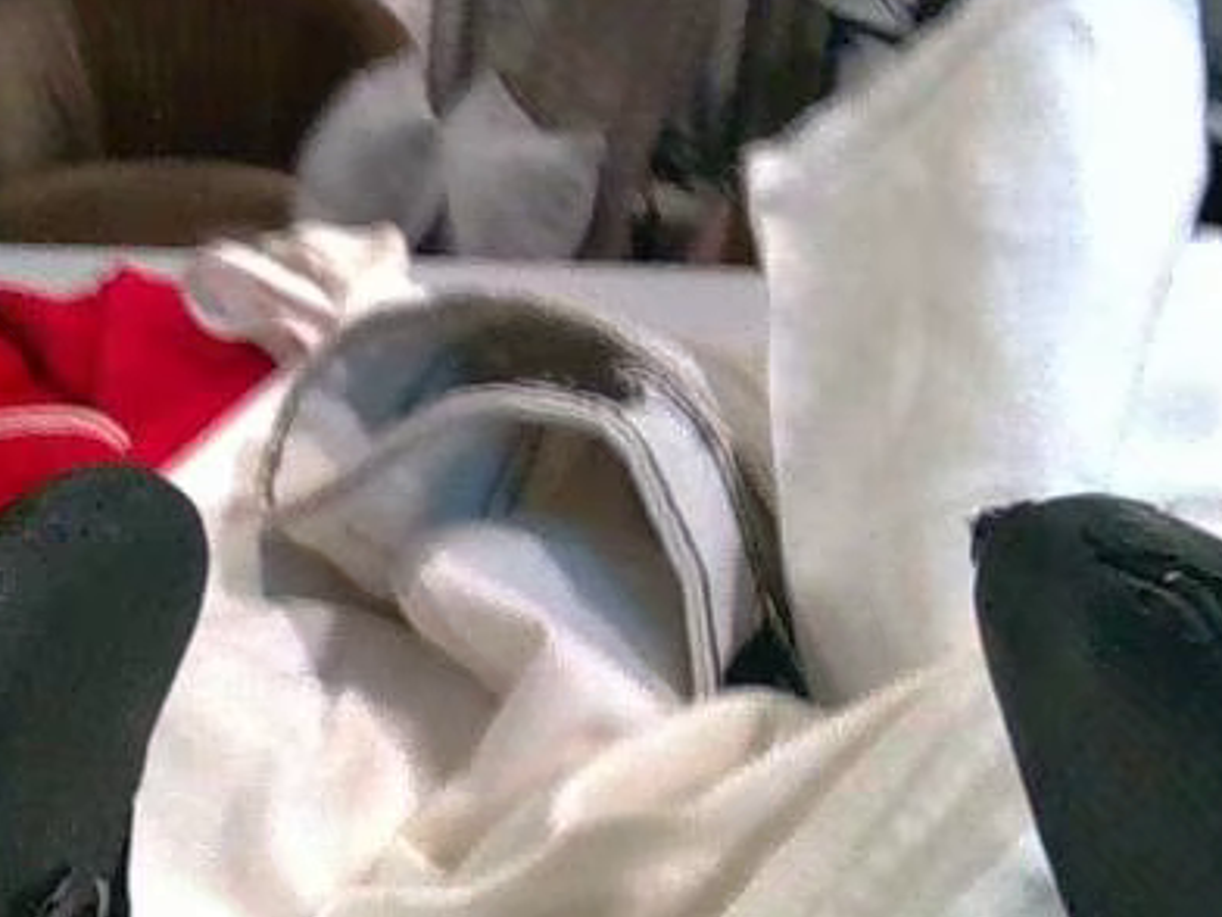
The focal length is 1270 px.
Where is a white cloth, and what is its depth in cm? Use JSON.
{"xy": [974, 223], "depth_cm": 17.9}
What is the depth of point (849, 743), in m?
0.14
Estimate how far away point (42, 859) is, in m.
0.07
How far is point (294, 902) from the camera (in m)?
0.16
